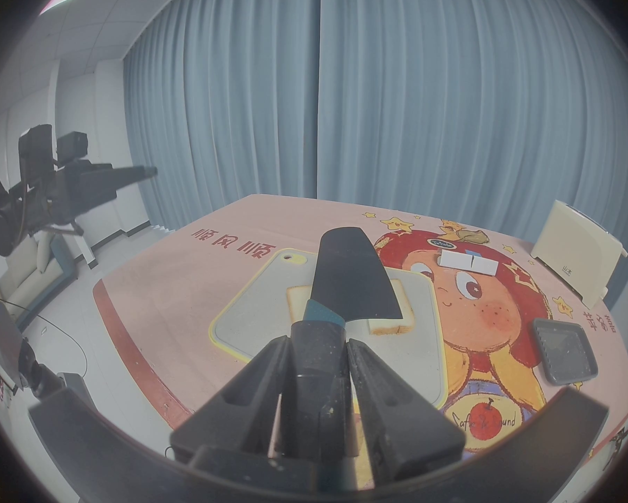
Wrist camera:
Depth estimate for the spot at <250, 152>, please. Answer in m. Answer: ~1.120 m.
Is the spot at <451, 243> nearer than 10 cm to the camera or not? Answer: No.
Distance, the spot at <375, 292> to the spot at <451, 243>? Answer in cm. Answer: ~34.1 cm.
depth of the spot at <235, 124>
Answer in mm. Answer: ~1040 mm.
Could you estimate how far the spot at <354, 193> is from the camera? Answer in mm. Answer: ~984 mm.
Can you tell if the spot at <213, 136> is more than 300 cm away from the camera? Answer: No.
